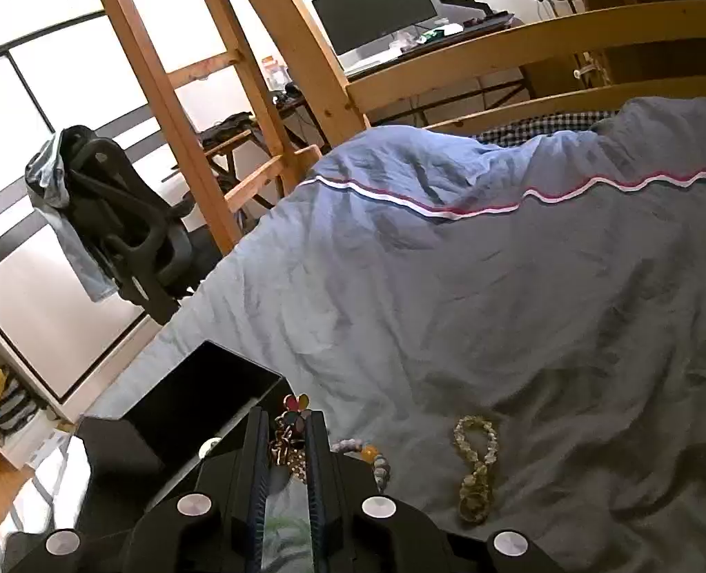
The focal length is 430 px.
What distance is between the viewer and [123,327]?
6.924 ft

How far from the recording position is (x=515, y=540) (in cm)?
6.8

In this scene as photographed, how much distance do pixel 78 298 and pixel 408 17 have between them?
211.8 cm

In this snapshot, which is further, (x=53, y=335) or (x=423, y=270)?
(x=53, y=335)

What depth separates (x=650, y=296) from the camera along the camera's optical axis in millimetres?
286

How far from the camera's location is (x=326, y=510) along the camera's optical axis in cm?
7.7

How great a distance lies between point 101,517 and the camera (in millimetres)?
129

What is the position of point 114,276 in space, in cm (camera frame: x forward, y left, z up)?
(143.6, 89.5, 5.3)

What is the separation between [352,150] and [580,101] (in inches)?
17.77

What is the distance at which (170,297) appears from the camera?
1.523 meters

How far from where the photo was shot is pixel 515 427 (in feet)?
0.894

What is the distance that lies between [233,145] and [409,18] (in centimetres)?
102.1

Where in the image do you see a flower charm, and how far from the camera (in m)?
[292, 422], 0.125 m

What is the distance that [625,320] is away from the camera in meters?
0.281

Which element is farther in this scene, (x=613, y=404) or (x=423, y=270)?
(x=423, y=270)

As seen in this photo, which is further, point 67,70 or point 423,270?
point 67,70

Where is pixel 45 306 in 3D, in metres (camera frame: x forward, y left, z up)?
(1.743, 1.534, -0.073)

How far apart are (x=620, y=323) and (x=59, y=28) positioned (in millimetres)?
2958
